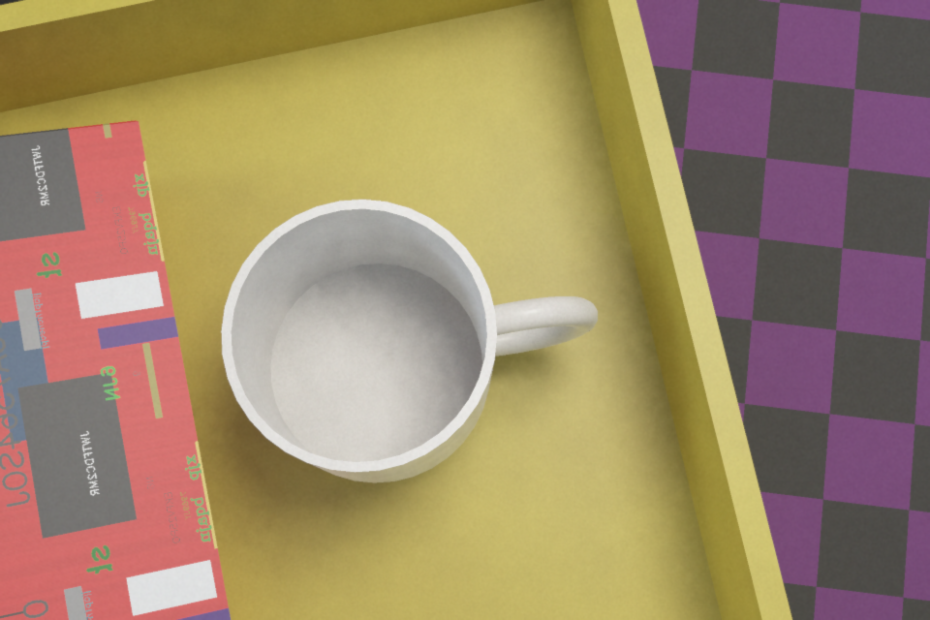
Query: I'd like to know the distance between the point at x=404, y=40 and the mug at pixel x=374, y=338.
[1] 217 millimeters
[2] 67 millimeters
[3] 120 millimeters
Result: 3
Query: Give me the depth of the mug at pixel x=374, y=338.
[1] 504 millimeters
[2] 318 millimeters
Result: 1
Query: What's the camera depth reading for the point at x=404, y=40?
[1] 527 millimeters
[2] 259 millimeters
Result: 1
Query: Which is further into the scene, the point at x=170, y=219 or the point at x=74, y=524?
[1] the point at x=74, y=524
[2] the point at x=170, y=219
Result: 2
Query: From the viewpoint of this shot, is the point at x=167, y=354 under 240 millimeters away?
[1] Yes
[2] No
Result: 2
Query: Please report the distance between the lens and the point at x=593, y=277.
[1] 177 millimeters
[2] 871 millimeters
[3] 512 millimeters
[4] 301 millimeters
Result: 3
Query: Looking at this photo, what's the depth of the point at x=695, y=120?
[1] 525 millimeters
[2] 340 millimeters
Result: 1
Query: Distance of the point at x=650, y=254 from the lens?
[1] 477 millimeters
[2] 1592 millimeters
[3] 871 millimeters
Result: 1
